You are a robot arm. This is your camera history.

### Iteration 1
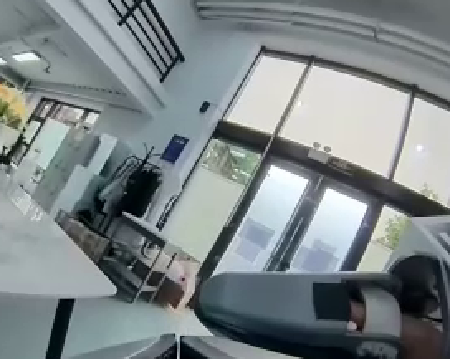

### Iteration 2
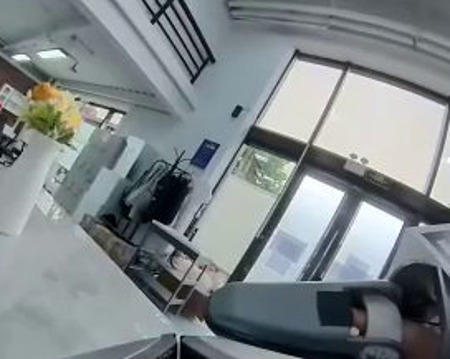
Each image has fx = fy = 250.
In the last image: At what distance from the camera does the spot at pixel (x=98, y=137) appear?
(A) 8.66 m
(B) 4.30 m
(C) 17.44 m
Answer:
B
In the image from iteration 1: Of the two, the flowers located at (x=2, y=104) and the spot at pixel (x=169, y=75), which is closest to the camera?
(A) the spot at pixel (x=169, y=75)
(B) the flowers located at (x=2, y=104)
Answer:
B
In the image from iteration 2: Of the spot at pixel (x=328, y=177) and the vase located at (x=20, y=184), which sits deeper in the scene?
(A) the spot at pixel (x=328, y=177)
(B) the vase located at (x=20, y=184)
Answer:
A
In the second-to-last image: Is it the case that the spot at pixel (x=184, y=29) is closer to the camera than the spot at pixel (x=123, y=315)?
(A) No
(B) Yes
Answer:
A
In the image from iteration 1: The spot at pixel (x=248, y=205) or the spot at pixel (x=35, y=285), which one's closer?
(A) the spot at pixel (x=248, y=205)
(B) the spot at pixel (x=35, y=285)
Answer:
B
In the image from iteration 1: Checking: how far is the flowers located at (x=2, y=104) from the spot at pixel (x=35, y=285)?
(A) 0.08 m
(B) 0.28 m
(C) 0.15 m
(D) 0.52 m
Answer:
D
